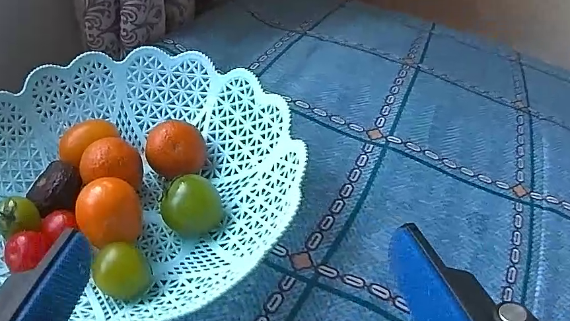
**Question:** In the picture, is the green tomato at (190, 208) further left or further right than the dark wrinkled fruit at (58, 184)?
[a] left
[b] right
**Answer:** [b]

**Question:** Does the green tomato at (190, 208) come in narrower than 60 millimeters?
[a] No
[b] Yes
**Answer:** [b]

